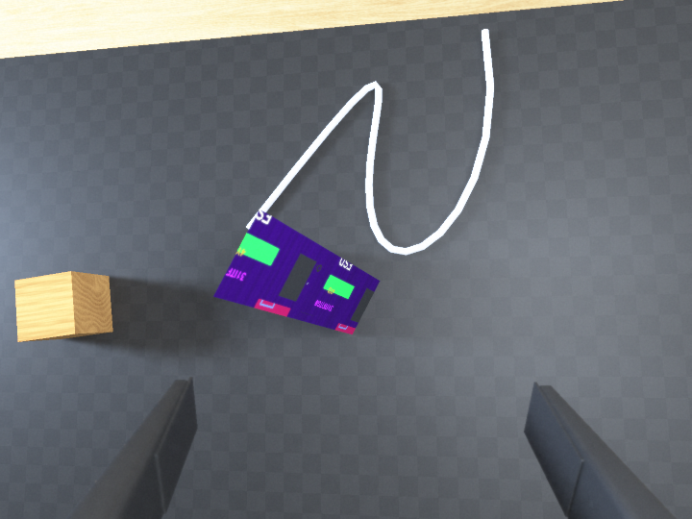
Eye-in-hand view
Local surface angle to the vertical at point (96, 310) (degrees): 0
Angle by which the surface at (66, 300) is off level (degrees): 0
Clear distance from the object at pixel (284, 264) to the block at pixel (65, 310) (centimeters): 14.6
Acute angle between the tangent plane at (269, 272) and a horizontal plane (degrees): 73
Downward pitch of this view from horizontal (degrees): 80
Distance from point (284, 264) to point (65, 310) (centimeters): 19.0
